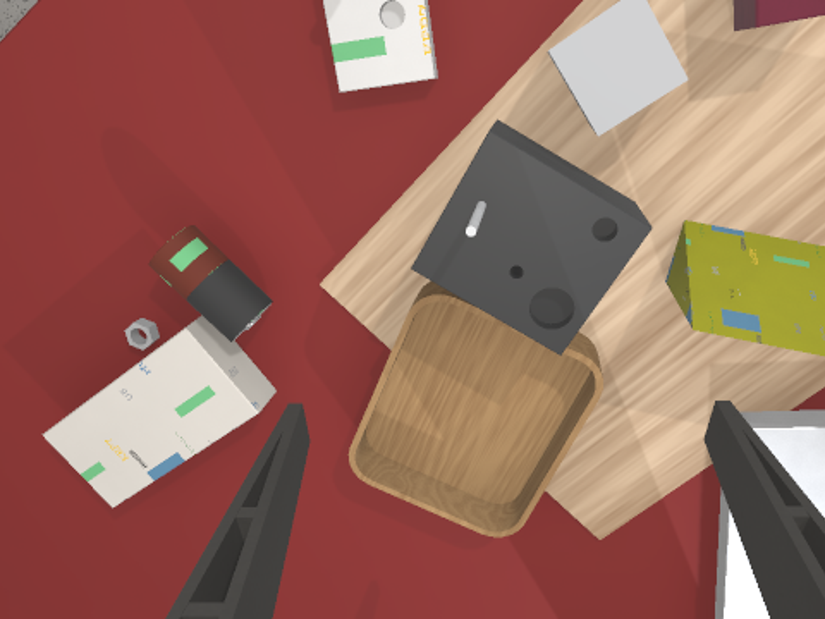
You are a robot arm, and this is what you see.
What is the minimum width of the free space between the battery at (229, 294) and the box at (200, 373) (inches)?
0.3
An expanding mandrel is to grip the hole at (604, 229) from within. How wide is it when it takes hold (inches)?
0.4
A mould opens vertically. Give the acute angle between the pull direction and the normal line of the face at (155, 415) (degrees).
0
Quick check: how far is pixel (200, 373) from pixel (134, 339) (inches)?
2.3
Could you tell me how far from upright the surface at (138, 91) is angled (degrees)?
90
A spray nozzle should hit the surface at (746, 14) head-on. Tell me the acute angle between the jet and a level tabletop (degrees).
0
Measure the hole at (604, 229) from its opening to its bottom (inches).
0.4
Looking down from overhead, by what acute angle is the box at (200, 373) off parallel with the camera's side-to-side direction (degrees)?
37
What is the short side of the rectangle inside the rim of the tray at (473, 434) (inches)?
4.0
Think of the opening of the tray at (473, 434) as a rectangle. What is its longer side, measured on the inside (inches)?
4.8
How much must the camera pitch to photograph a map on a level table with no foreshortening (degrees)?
23
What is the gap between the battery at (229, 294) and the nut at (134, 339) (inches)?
1.7
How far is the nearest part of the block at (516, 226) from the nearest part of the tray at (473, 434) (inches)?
0.2
